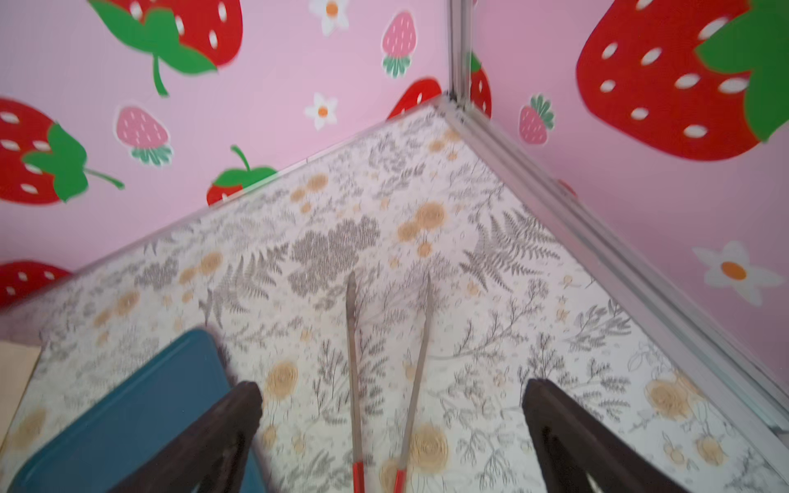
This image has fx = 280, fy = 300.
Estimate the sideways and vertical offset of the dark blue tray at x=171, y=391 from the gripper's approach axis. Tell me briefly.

It's 284 mm left and 230 mm down.

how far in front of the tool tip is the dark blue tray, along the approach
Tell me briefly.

Still 175 mm.

